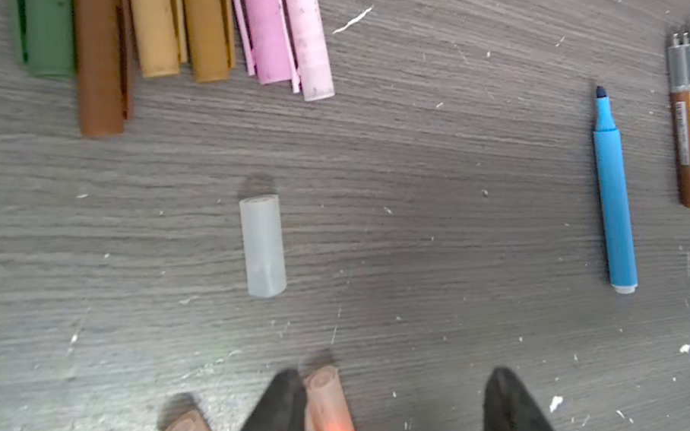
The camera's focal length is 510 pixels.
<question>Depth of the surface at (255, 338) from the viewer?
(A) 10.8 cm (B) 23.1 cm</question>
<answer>B</answer>
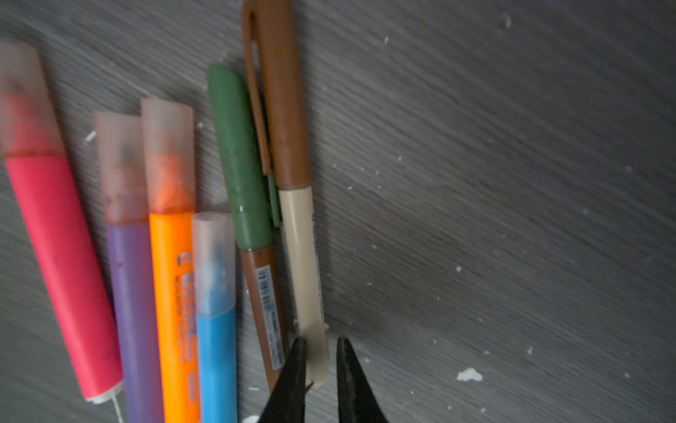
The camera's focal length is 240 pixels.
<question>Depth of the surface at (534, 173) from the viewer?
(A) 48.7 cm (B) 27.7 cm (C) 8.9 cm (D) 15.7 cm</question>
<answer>C</answer>
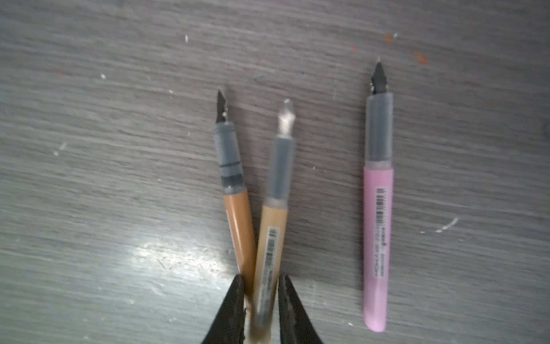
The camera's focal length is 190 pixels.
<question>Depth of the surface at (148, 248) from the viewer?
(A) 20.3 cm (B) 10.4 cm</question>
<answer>B</answer>
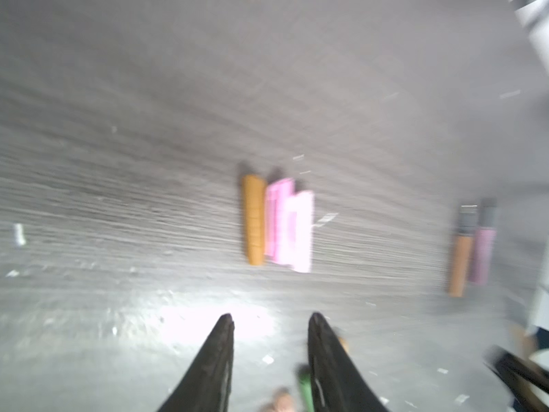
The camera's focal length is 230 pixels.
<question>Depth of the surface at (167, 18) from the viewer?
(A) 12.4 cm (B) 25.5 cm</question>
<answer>A</answer>
